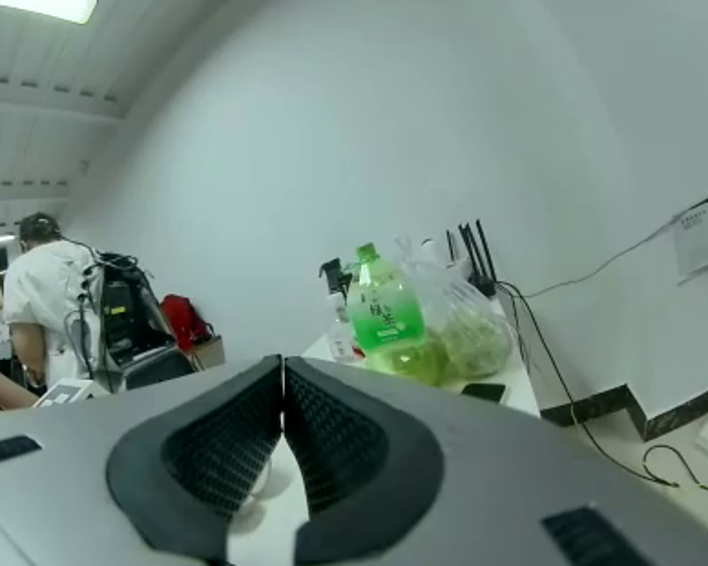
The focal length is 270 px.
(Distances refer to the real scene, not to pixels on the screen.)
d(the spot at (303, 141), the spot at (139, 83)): 179.0 centimeters.
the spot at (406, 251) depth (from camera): 51.0 centimeters.
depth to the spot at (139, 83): 141.4 centimeters.
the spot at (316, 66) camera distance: 103.7 centimeters.
